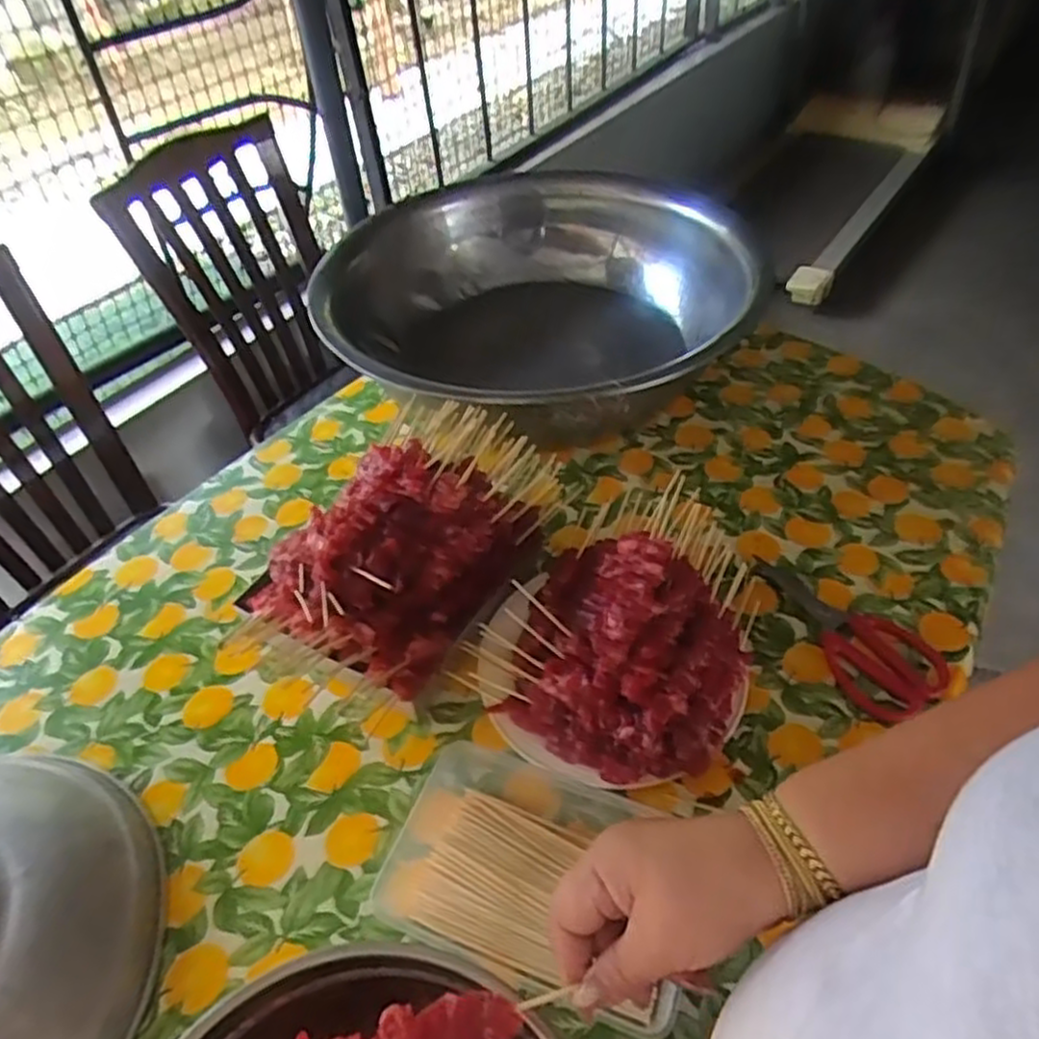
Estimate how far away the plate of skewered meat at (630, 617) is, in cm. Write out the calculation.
Edge pixels: (627, 504), (625, 790)
Real size ≈ 27.1 cm
Size in the image = √((627 - 625)² + (790 - 504)²) = 286 px
Focal length ≈ 760 px
Depth = focal length × real size / size in the image = 760 × 27.1 / 286 = 72.0 cm
